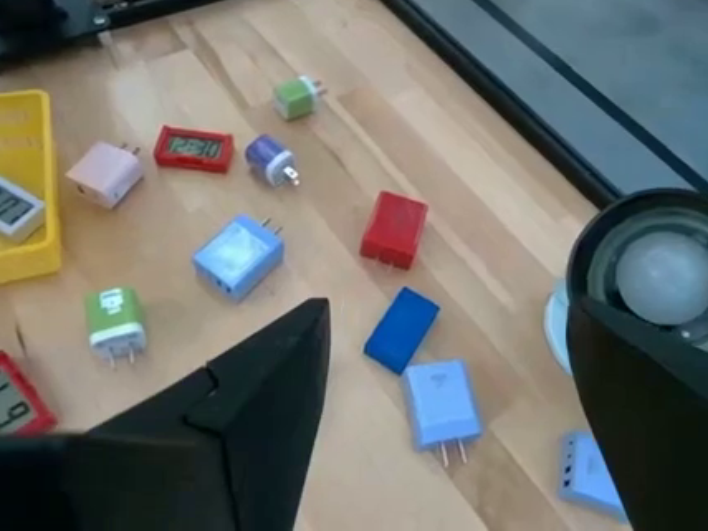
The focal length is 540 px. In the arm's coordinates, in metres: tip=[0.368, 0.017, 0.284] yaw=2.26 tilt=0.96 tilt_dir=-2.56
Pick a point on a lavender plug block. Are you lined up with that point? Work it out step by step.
Lavender plug block: pixel (440, 399)
Going straight down, the gripper lands at: (351, 507)
Gap right in the image ≈ 0.057 m
Gap up in the image ≈ 0.067 m
Image right, in the arm's axes = (cos(yaw), sin(yaw)) = (cos(2.26), sin(2.26)) = (-0.636, 0.772)
Image up, in the arm's axes = (-sin(yaw), cos(yaw)) = (-0.772, -0.636)
Move = gap right · image right + gap up · image up = 0.057 · (-0.636, 0.772) + 0.067 · (-0.772, -0.636) = (-0.088, 0.001) m
New position = tip + move = (0.368, 0.017) + (-0.088, 0.001) = (0.280, 0.018) m
Distance to move = √((-0.088)² + 0.001²) = 0.088 m
Lined up (within 0.02 m)? 0.088 ≥ 0.02, so no
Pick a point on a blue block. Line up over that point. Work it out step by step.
Blue block: pixel (402, 330)
Going straight down, the gripper lands at: (351, 507)
Gap right in the image ≈ 0.030 m
Gap up in the image ≈ 0.123 m
Image right, in the arm's axes = (cos(yaw), sin(yaw)) = (cos(2.26), sin(2.26)) = (-0.636, 0.772)
Image up, in the arm's axes = (-sin(yaw), cos(yaw)) = (-0.772, -0.636)
Move = gap right · image right + gap up · image up = 0.030 · (-0.636, 0.772) + 0.123 · (-0.772, -0.636) = (-0.114, -0.055) m
New position = tip + move = (0.368, 0.017) + (-0.114, -0.055) = (0.254, -0.038) m
Distance to move = √((-0.114)² + (-0.055)²) = 0.127 m
Already lined up (within 0.02 m)? 0.127 ≥ 0.02, so no
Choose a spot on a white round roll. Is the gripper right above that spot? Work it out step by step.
White round roll: pixel (672, 273)
Going straight down, the gripper lands at: (351, 507)
Gap right in the image ≈ 0.178 m
Gap up in the image ≈ 0.116 m
Image right, in the arm's axes = (cos(yaw), sin(yaw)) = (cos(2.26), sin(2.26)) = (-0.636, 0.772)
Image up, in the arm's axes = (-sin(yaw), cos(yaw)) = (-0.772, -0.636)
Move = gap right · image right + gap up · image up = 0.178 · (-0.636, 0.772) + 0.116 · (-0.772, -0.636) = (-0.203, 0.064) m
New position = tip + move = (0.368, 0.017) + (-0.203, 0.064) = (0.165, 0.081) m
Distance to move = √((-0.203)² + 0.064²) = 0.213 m
Lined up (within 0.02 m)? 0.213 ≥ 0.02, so no
